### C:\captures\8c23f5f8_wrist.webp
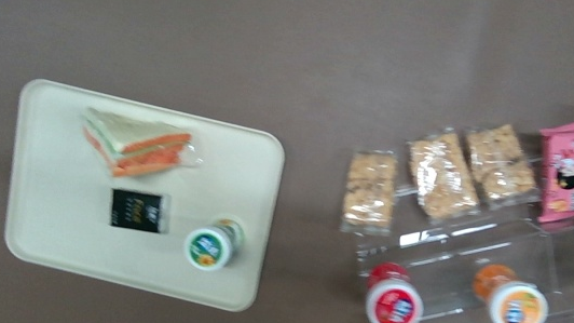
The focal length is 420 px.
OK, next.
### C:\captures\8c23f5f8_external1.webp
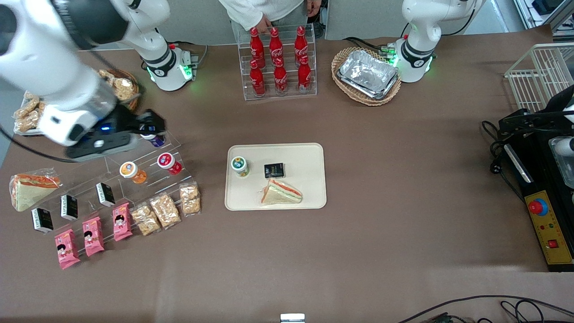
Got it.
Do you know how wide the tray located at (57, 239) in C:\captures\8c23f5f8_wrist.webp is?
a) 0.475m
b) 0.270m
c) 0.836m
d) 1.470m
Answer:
b
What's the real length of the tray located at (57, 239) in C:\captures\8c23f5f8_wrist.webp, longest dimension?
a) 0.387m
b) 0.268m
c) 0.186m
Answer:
a
